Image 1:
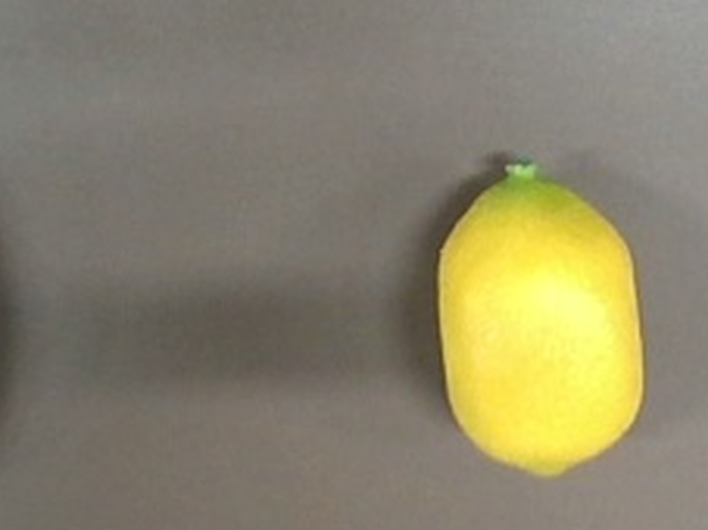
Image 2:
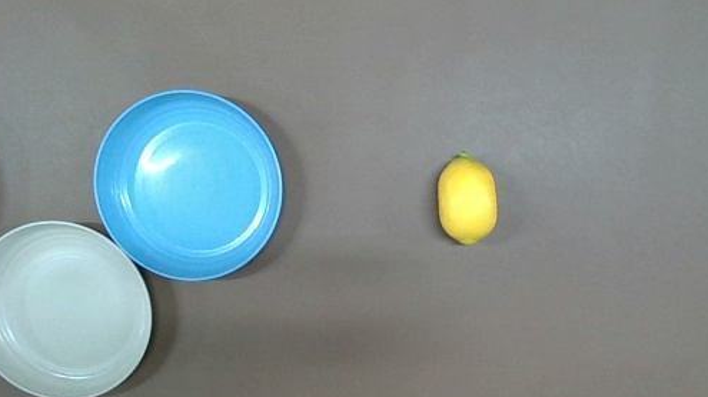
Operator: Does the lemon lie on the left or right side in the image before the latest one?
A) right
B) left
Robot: A) right
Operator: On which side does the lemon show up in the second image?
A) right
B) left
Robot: A) right
